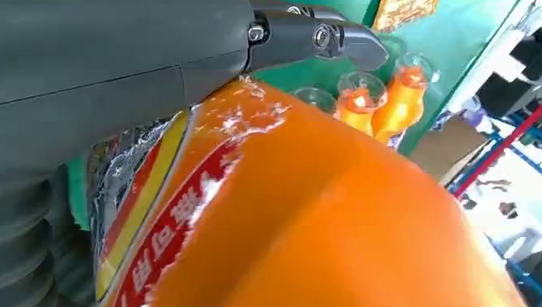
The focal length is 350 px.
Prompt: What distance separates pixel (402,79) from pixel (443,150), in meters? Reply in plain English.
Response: In the real scene, pixel (402,79) and pixel (443,150) are separated by 0.432 m, point to point.

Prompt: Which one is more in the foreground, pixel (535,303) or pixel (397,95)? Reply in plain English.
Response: The nearer to the camera, of pixel (535,303) and pixel (397,95), is pixel (397,95).

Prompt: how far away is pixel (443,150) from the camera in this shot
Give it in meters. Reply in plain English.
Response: In this image, the depth of pixel (443,150) is roughly 0.799 m.

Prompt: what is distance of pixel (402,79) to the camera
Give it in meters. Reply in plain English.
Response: The image puts pixel (402,79) at a depth of 0.448 m.

